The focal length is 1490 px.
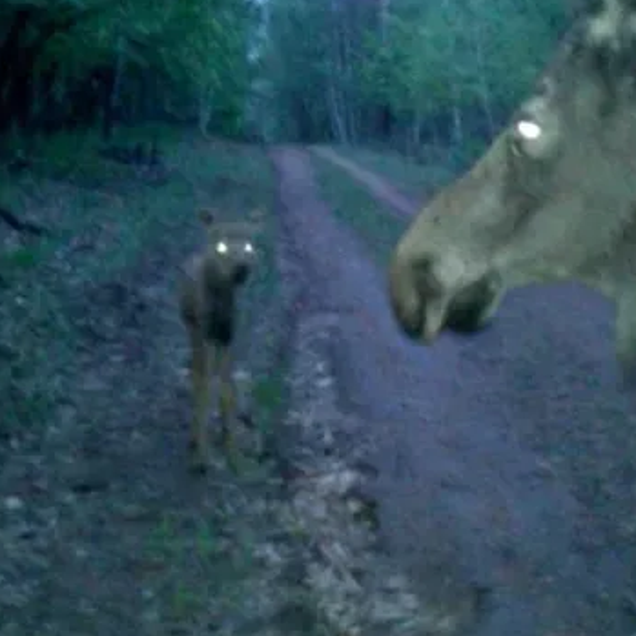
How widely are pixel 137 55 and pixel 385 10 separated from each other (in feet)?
84.0

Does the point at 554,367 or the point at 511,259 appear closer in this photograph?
the point at 511,259

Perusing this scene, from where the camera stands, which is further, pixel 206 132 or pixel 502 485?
pixel 206 132

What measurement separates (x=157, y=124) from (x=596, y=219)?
62.5 m

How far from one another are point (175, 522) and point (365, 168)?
4097 centimetres

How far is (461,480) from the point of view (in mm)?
9439

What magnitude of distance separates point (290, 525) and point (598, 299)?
34.2 feet

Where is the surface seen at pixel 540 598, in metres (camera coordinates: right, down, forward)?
(1.07, 1.35, 7.11)

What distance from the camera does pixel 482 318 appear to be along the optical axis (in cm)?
437

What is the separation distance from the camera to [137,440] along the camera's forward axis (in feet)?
34.5

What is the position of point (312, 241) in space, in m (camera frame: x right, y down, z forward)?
(-0.09, -1.26, 24.48)

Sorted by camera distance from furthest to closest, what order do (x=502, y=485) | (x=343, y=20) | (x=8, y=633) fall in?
(x=343, y=20)
(x=502, y=485)
(x=8, y=633)

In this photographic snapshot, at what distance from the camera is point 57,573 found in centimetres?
771

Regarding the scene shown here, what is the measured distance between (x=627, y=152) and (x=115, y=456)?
6.42m

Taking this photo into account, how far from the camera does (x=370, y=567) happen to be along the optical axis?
773 cm

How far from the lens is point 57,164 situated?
110 ft

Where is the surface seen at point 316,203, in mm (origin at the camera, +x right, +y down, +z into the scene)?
(-35, -2530, 32738)

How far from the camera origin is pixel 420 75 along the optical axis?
4681cm

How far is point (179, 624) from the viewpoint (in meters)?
6.99

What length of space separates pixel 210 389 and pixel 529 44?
23592 millimetres

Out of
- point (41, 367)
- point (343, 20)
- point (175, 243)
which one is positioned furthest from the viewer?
point (343, 20)

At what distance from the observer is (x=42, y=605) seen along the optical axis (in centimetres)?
724

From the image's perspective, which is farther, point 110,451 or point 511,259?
point 110,451
